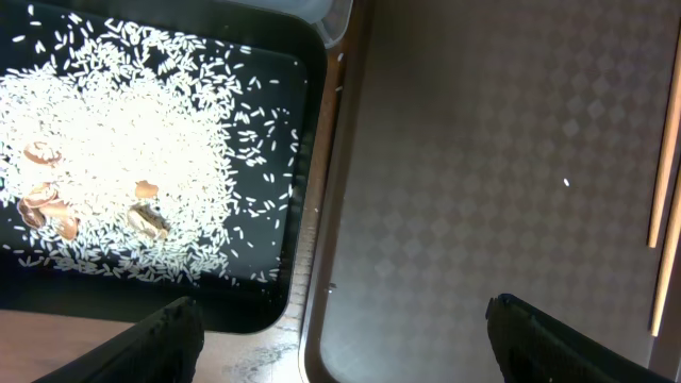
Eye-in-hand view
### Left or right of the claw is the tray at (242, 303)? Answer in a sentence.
Relative to the end effector, the tray at (242, 303) falls on the left.

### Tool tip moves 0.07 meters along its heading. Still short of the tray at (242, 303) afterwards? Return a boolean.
True

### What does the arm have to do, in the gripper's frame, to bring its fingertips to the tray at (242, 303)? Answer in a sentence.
Move the gripper 0.068 meters left, 0.100 meters down and 0.106 meters forward.

